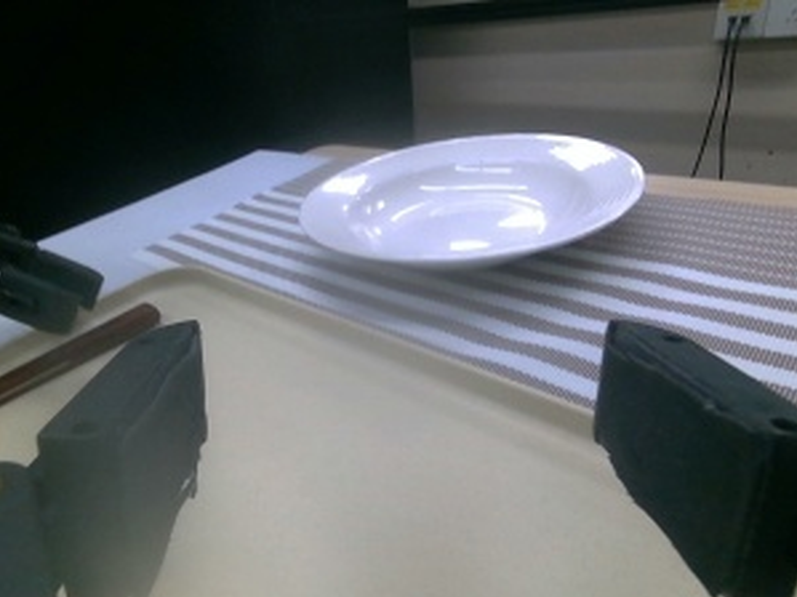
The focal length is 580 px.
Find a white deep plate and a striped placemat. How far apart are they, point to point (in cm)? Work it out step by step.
White deep plate: pixel (465, 203), depth ≈ 41.9 cm
Striped placemat: pixel (779, 283), depth ≈ 28.2 cm
Gap across the image ≈ 14.3 cm
Depth gap = 41.9 - 28.2 = 13.7 cm
Distance = √(gap across the image² + depth gap²) = √(14.3² + 13.7²) = 19.8 cm
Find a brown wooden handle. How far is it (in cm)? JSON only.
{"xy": [17, 377], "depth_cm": 30.8}
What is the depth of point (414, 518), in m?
0.197
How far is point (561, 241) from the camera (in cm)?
28.3
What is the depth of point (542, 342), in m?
0.273
